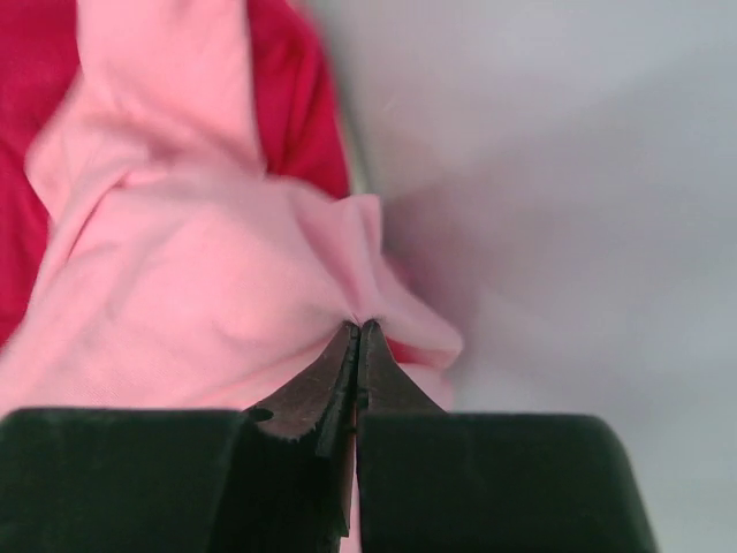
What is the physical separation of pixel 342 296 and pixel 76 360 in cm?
11.1

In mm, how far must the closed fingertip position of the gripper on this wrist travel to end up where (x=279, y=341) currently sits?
31

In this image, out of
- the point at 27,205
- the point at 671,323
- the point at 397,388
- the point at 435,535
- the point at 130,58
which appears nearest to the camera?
the point at 435,535

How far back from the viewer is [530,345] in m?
0.231

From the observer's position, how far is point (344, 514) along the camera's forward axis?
2.56 inches

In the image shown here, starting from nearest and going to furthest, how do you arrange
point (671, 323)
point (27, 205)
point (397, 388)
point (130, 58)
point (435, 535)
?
point (435, 535), point (397, 388), point (671, 323), point (130, 58), point (27, 205)

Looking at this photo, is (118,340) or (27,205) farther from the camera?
(27,205)

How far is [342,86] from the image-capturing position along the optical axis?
29.7 cm

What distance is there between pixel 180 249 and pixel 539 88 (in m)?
0.150

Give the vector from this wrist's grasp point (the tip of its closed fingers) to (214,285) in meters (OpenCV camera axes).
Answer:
(-0.053, -0.015, 0.013)

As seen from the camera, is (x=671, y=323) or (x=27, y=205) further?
(x=27, y=205)

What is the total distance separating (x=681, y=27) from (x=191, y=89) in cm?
19.5

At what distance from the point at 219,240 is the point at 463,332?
16.7 centimetres

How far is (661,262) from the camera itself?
158mm

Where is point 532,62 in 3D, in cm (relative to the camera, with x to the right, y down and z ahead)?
(6.0, -8.2, 17.4)

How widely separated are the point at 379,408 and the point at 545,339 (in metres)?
0.164

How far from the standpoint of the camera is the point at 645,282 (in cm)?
16.6

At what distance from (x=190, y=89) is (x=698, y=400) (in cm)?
25.1

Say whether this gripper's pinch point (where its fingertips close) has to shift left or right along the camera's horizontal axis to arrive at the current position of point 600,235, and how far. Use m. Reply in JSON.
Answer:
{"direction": "right", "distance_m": 0.092}

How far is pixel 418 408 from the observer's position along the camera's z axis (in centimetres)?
7.9

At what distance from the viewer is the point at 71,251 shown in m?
0.188

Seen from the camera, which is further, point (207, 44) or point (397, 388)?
point (207, 44)

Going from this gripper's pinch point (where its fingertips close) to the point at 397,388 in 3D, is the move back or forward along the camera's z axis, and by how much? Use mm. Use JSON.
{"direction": "back", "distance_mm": 60}

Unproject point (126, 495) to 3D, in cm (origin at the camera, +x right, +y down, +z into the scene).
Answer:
(-1.7, 1.5, 3.0)

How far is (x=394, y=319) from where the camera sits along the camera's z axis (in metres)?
0.153

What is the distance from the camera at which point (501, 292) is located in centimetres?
23.7

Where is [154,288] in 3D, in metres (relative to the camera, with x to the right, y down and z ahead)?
(-0.083, 0.005, 0.169)
